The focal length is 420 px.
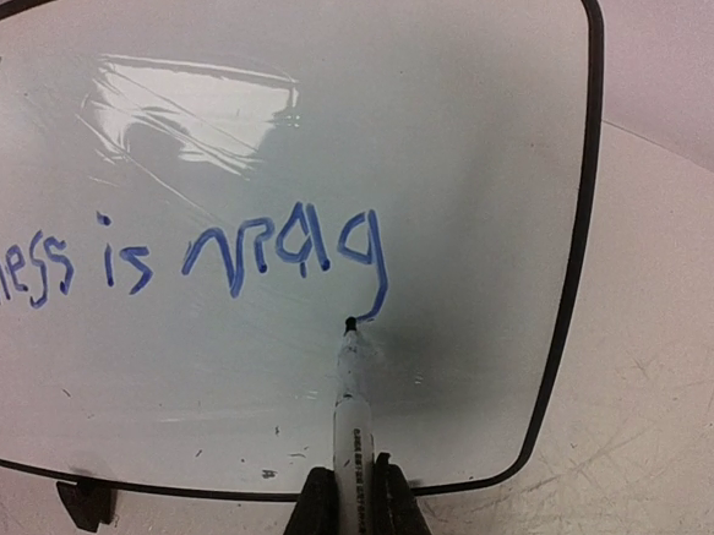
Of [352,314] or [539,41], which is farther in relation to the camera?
[352,314]

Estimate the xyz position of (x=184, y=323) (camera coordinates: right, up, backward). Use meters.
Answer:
(-0.056, -0.018, -0.129)

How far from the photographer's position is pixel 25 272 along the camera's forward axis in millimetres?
118

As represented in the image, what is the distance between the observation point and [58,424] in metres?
0.146

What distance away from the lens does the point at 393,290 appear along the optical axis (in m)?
0.128

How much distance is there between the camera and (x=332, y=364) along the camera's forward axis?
137 millimetres

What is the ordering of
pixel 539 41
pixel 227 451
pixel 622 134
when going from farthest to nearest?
1. pixel 622 134
2. pixel 227 451
3. pixel 539 41

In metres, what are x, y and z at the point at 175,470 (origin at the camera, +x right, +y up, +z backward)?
(-0.079, -0.089, -0.158)

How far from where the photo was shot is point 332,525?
2.84 inches

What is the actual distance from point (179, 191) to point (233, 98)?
0.101 ft

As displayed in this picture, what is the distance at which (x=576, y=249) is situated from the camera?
12.4 centimetres

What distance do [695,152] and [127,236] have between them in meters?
0.581

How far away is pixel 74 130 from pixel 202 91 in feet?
0.142

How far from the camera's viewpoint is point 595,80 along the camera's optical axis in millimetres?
103

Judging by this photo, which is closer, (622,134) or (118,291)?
(118,291)

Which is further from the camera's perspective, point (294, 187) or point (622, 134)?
point (622, 134)

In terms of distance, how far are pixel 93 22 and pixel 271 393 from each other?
133mm

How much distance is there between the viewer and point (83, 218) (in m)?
0.113

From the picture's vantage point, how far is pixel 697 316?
10.15 inches

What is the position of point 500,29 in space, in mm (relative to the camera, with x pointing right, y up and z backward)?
(39, 65, -98)

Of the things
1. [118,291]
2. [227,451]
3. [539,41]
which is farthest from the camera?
[227,451]

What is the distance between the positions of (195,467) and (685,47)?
0.560 metres

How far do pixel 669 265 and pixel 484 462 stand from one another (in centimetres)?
25.7
